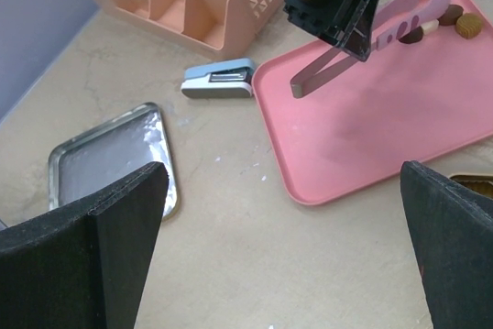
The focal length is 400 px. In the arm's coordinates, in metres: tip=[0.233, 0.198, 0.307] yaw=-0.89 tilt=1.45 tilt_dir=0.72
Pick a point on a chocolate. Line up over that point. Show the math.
Chocolate: at (453, 14)
Where the gripper would land: (368, 293)
Error right in the picture ≈ 0.144 m
Error up in the picture ≈ 0.318 m
Picture right, in the arm's axes = (cos(yaw), sin(yaw)) = (cos(-0.89), sin(-0.89)) = (0.629, -0.777)
Picture up, in the arm's axes = (-sin(yaw), cos(yaw)) = (0.777, 0.629)
Move = error right × picture right + error up × picture up = 0.144 × (0.629, -0.777) + 0.318 × (0.777, 0.629) = (0.338, 0.088) m
New position = tip + move = (0.233, 0.198) + (0.338, 0.088) = (0.571, 0.286) m
Distance to move = √(0.338² + 0.088²) = 0.349 m
Lined up before the move (within 0.02 m)? 0.349 ≥ 0.02, so no
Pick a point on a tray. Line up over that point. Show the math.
Tray: at (445, 90)
Where the gripper would land: (368, 293)
Error right in the picture ≈ 0.116 m
Error up in the picture ≈ 0.219 m
Picture right, in the arm's axes = (cos(yaw), sin(yaw)) = (cos(-0.89), sin(-0.89)) = (0.629, -0.777)
Picture up, in the arm's axes = (-sin(yaw), cos(yaw)) = (0.777, 0.629)
Move = error right × picture right + error up × picture up = 0.116 × (0.629, -0.777) + 0.219 × (0.777, 0.629) = (0.243, 0.048) m
New position = tip + move = (0.233, 0.198) + (0.243, 0.048) = (0.476, 0.246) m
Distance to move = √(0.243² + 0.048²) = 0.248 m
Lined up before the move (within 0.02 m)? 0.248 ≥ 0.02, so no
